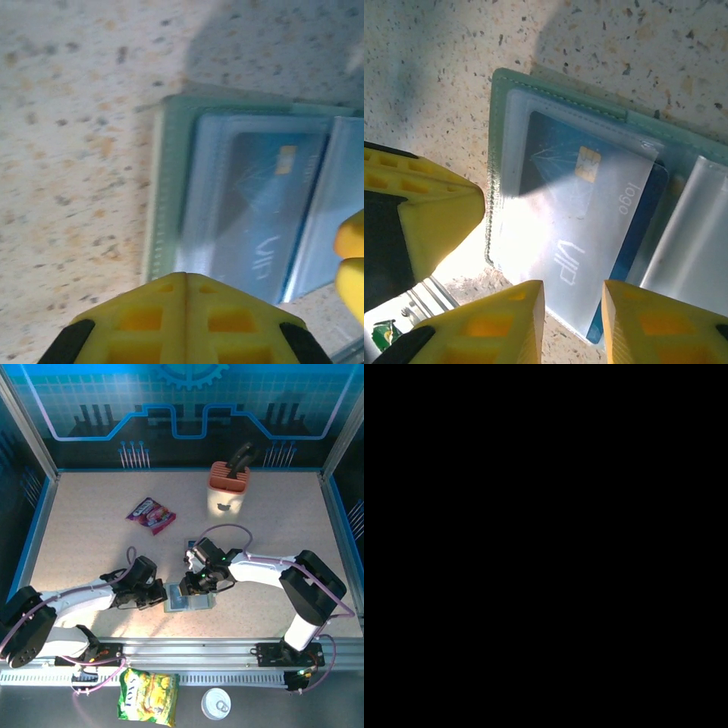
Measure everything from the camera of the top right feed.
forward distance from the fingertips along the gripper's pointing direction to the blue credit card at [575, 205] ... 29 millimetres
